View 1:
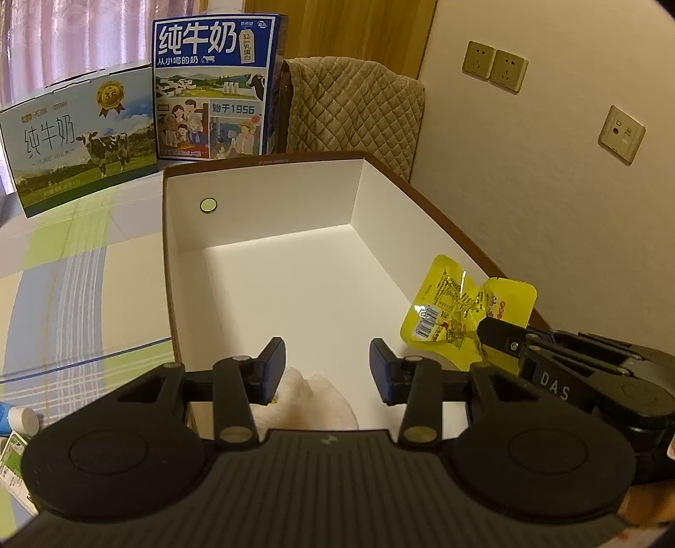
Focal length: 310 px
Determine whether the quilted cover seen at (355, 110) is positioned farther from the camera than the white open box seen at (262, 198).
Yes.
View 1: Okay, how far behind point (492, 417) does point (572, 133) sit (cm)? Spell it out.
Forty centimetres.
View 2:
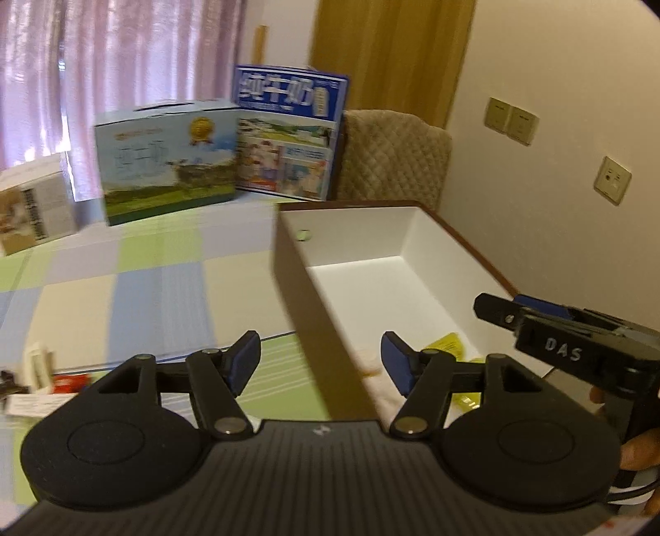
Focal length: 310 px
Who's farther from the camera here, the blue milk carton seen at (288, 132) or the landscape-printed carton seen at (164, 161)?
The blue milk carton.
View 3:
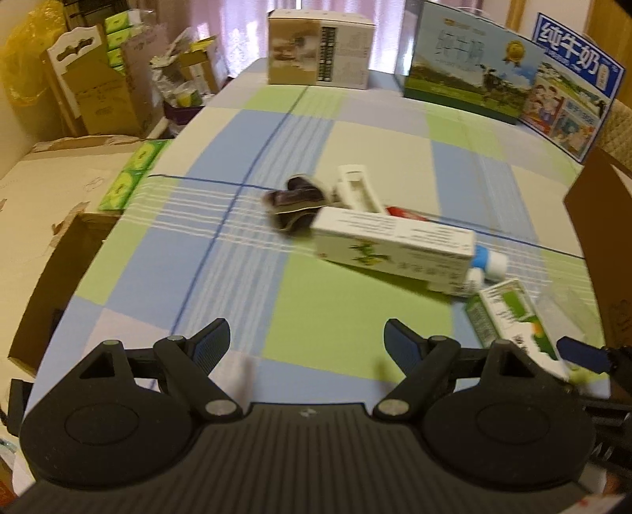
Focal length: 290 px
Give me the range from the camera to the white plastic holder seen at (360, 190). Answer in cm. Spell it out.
Twenty-eight centimetres.
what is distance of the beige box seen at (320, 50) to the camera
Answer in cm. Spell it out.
Forty-two centimetres.
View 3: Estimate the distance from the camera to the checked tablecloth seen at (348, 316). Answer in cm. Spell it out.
Twenty-three centimetres.
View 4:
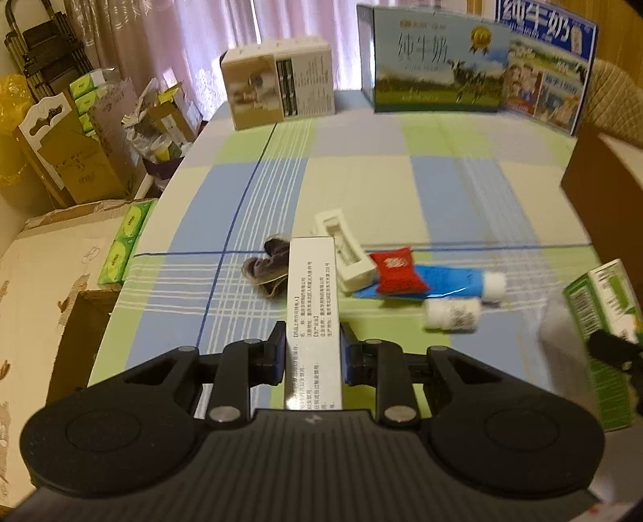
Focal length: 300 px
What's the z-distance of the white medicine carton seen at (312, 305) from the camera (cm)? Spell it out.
Fifteen centimetres.
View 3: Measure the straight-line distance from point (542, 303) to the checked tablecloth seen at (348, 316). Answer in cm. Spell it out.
Twenty-two centimetres.
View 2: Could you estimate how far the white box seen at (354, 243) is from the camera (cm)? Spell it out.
Fifty centimetres.
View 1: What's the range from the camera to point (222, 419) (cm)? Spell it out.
Six centimetres.
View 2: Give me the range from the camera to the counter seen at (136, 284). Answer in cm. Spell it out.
Forty centimetres.
